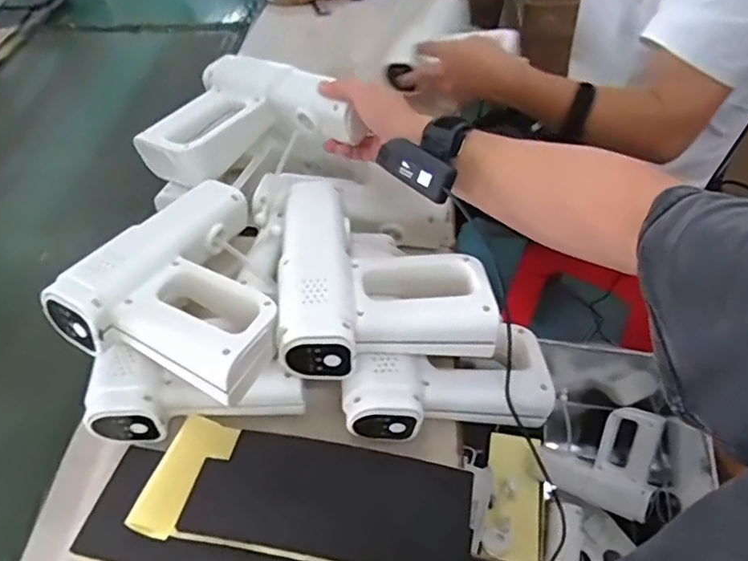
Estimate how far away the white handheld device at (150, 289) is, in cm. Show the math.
Edge pixels: (54, 328), (247, 200)
Actual size ≈ 20.5 cm
Size in the image = √((247 − 54)² + (328 − 200)²) = 232 px
Focal length ≈ 590 px
Distance from the camera = focal length × actual size / size in the image = 590 × 20.5 / 232 = 52.1 cm
